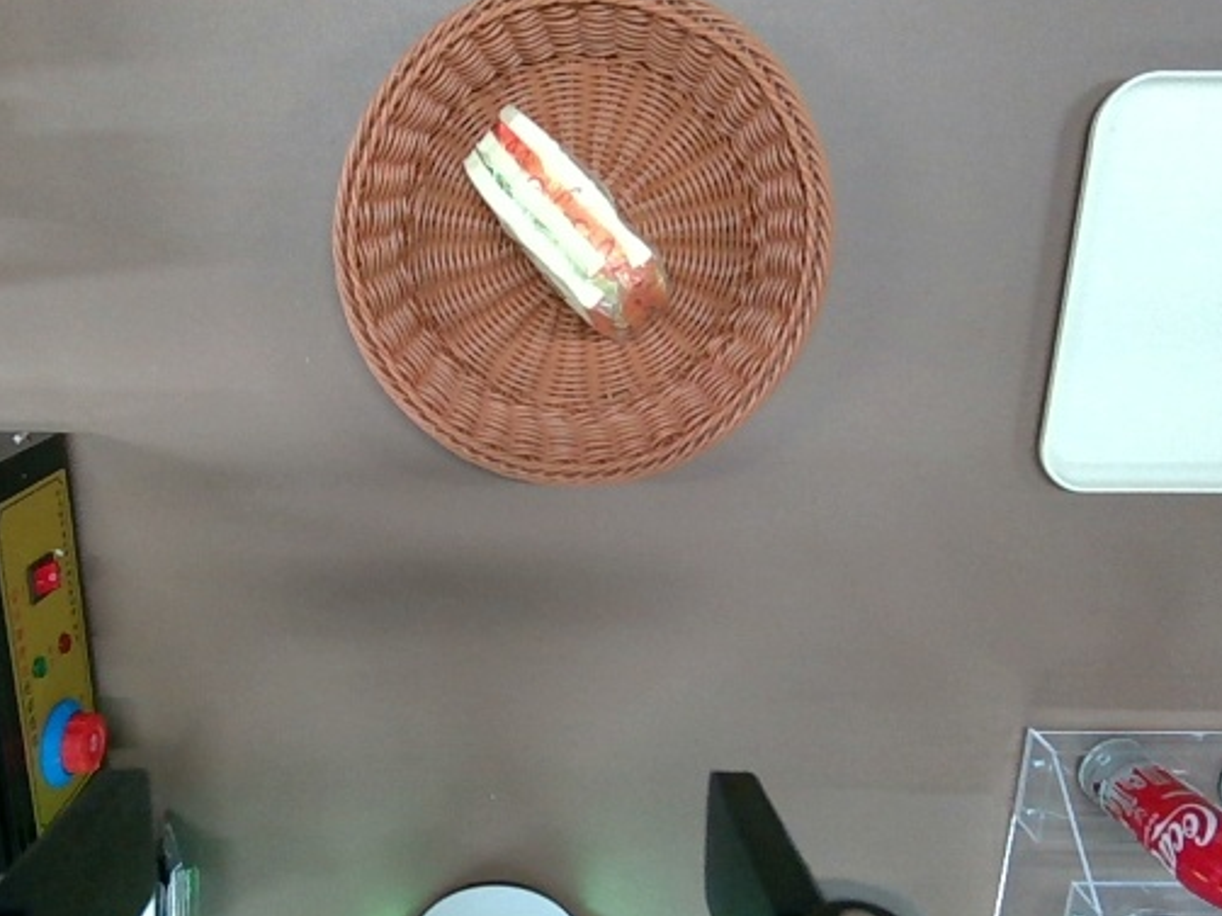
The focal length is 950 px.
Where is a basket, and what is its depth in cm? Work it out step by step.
Location: (649, 83)
Endpoints: (336, 227), (829, 227)
Apparent size = 829 − 336 = 493 px
Real size ≈ 28.9 cm
Depth = focal length × real size / apparent size = 950 × 28.9 / 493 = 55.7 cm
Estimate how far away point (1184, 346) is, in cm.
62.0
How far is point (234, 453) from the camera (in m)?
0.65
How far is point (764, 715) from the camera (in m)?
0.70
